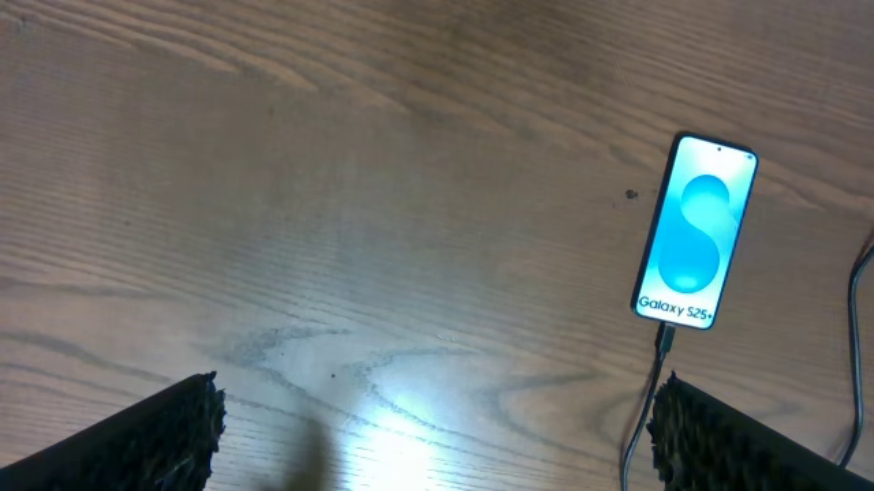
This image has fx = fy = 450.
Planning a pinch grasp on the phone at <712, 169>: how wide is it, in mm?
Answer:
75 millimetres
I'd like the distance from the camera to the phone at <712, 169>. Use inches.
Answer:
14.7 inches
